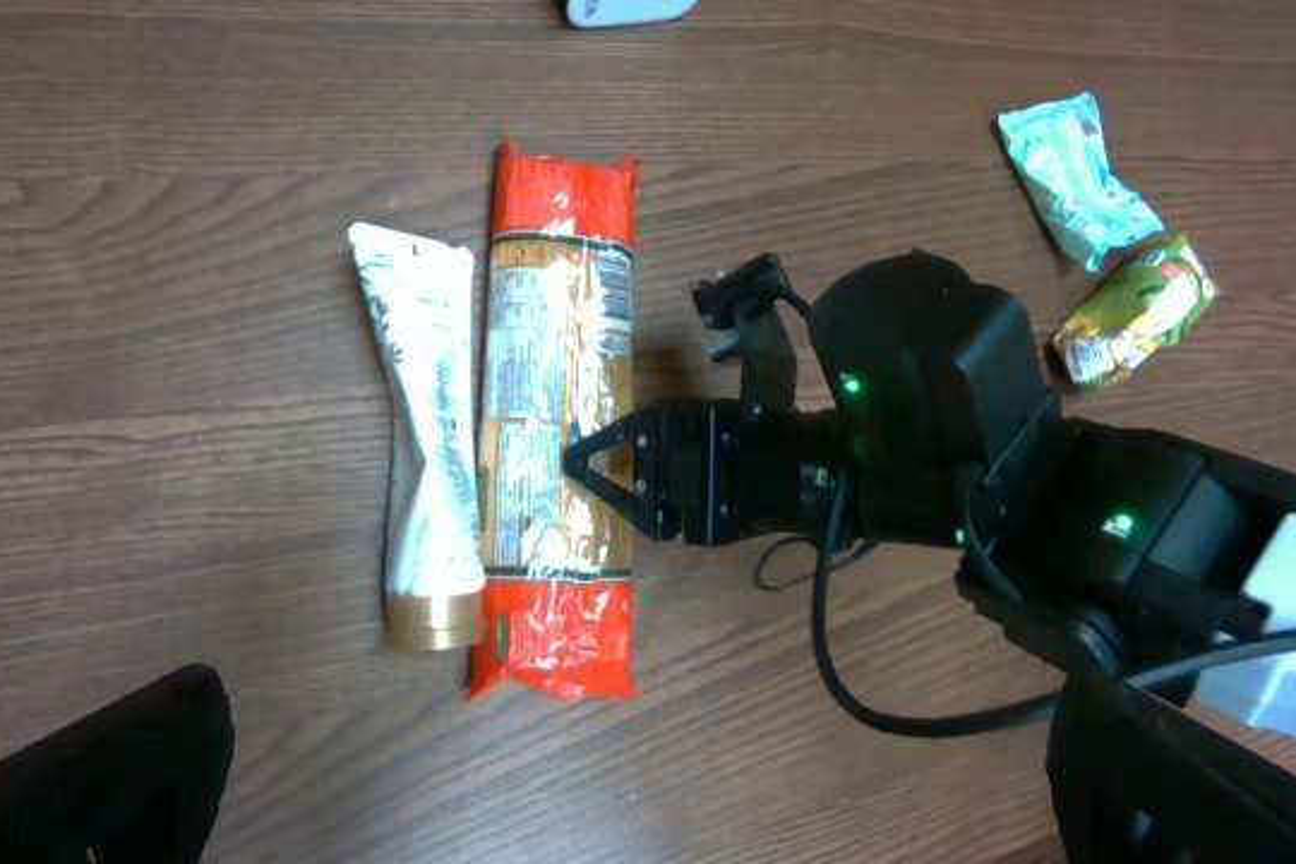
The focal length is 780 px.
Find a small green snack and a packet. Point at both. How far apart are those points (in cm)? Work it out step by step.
Small green snack: pixel (1143, 308), depth ≈ 53.4 cm
Packet: pixel (558, 541), depth ≈ 40.2 cm
Offset across the image ≈ 41.8 cm
Depth offset = 53.4 − 40.2 = 13.2 cm
Distance = √(offset across the image² + depth offset²) = √(41.8² + 13.2²) = 43.8 cm
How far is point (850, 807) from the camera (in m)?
0.47
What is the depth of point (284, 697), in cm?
38.8
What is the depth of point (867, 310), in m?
0.27
